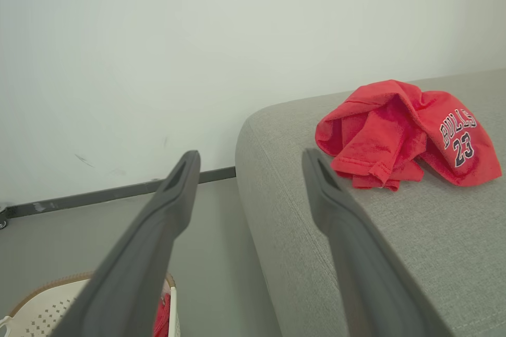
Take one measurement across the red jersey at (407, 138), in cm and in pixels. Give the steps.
Actual span: about 11.4 cm
Edges: (403, 82), (410, 180)
Span in the image = sqrt((410 - 403)^2 + (180 - 82)^2) = 98 px
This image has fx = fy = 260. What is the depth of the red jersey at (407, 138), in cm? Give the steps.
Depth = focal length * actual span / span in the image = 260 * 11.4 / 98 = 30.2 cm
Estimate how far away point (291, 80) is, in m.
0.800
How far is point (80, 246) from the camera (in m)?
0.767
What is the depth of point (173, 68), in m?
0.729
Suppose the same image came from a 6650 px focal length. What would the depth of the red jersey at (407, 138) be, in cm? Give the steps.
Depth = focal length * actual span / span in the image = 6650 * 11.4 / 98 = 773.6 cm
